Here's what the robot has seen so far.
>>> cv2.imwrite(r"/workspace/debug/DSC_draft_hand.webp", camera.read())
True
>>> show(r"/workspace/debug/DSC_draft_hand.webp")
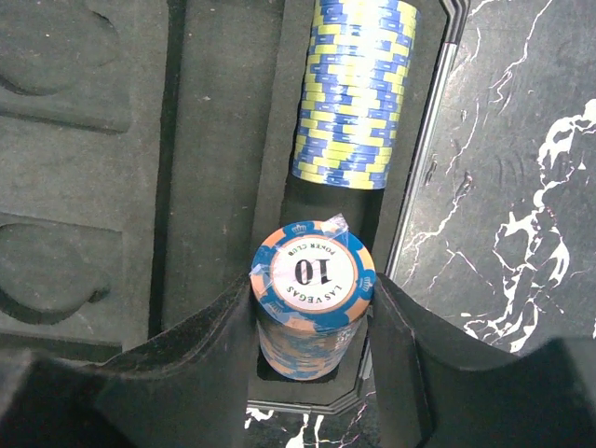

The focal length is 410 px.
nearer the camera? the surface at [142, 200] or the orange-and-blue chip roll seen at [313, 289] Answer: the orange-and-blue chip roll seen at [313, 289]
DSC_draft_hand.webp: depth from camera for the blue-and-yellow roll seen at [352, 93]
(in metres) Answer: 0.142 metres
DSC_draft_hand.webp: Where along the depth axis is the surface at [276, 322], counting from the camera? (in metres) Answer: 0.122 metres
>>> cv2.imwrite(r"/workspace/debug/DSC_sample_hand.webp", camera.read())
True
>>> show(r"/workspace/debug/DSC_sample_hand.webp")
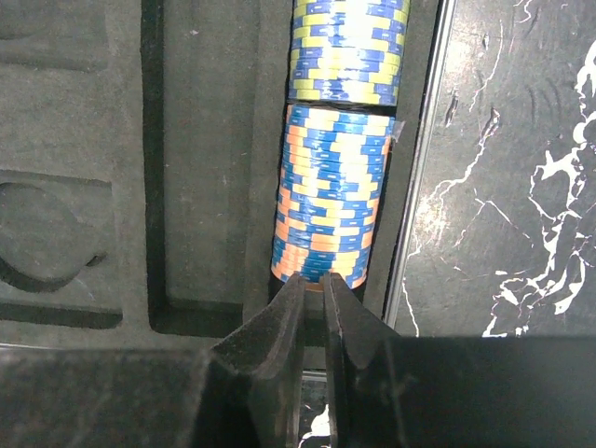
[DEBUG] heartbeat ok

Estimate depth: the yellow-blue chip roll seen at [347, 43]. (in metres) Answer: 0.125 metres
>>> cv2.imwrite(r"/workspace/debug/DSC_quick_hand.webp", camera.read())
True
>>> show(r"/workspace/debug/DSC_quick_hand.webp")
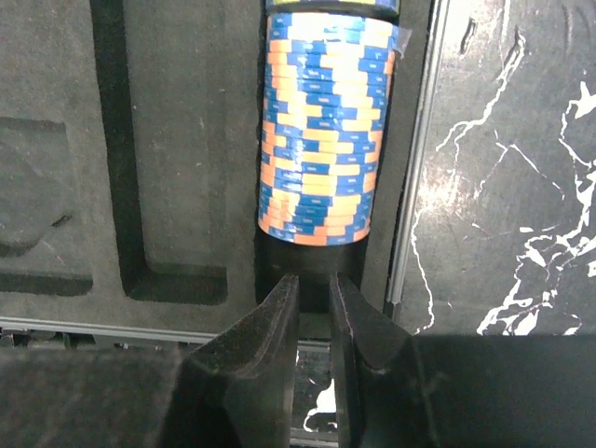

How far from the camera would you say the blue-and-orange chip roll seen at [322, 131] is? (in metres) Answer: 0.116 metres
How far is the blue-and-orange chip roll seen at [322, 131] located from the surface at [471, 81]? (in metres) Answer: 0.095 metres
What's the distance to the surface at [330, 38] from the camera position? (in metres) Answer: 0.108 metres
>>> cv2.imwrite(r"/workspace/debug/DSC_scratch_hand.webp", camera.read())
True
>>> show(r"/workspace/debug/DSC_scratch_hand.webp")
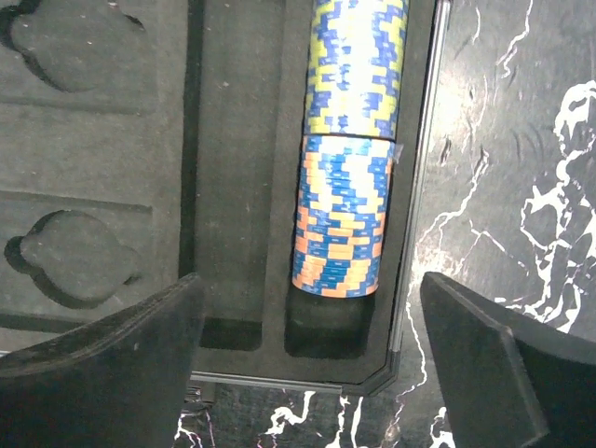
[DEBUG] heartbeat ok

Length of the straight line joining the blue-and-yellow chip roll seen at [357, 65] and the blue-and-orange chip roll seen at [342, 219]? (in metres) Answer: 0.060 metres
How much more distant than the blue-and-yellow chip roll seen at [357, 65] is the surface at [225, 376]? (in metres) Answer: 0.045 metres
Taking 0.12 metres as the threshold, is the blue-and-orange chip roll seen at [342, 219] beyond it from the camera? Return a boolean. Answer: true
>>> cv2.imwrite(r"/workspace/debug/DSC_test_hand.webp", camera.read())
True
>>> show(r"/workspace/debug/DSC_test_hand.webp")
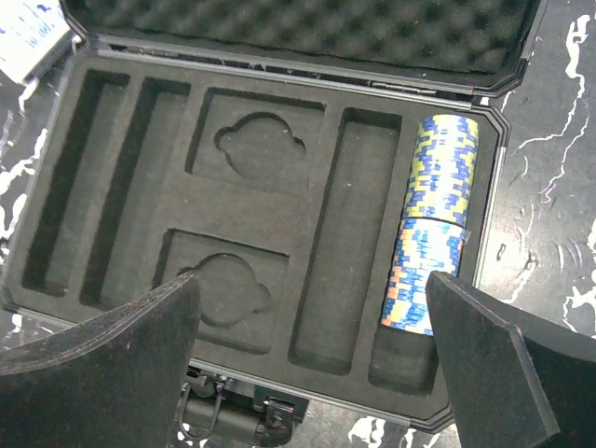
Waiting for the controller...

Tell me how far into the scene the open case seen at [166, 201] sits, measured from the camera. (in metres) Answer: 0.289 metres
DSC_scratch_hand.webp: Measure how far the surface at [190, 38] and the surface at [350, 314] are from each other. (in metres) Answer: 0.153 metres
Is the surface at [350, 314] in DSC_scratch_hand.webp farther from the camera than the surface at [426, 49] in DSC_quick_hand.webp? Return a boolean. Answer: true
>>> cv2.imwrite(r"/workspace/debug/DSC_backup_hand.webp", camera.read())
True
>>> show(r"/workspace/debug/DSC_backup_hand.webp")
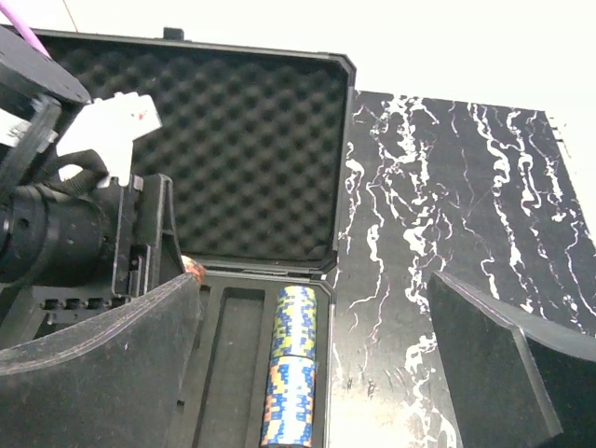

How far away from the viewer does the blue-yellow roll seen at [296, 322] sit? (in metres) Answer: 0.361 metres
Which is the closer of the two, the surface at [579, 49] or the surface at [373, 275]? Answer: the surface at [373, 275]
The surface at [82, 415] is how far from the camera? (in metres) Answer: 0.077 metres
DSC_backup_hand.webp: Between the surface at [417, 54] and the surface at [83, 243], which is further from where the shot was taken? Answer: the surface at [417, 54]
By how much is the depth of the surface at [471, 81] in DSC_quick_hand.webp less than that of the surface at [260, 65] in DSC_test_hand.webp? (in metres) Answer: 0.118 metres
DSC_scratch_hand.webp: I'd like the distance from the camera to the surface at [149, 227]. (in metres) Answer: 0.200 metres
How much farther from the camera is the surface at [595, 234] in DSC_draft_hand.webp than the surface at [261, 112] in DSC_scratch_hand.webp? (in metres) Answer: 0.036 metres
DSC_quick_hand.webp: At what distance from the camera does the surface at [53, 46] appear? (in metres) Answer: 0.129 metres
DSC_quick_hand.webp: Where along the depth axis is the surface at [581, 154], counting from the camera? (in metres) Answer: 0.179 metres
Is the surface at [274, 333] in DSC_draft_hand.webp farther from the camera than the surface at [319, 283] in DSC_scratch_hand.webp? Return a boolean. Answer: false
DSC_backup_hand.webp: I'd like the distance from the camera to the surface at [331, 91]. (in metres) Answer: 0.381 metres
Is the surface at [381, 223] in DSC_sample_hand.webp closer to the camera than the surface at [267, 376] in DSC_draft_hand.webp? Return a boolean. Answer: true
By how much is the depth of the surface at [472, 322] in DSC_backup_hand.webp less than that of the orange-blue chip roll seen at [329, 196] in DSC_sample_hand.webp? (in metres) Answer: 0.037 metres
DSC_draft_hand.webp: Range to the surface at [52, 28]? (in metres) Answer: 0.170 metres
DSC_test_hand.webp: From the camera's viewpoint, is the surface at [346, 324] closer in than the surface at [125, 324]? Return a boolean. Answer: false
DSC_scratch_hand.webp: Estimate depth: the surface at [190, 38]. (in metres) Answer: 0.177 metres
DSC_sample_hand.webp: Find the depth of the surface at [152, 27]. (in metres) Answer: 0.151 metres
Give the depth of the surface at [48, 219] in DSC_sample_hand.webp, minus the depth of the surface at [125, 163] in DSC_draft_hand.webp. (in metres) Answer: 0.025 metres
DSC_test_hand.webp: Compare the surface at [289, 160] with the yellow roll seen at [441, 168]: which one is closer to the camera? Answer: the yellow roll seen at [441, 168]
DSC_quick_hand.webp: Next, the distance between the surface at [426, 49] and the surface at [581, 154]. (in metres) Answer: 0.109 metres
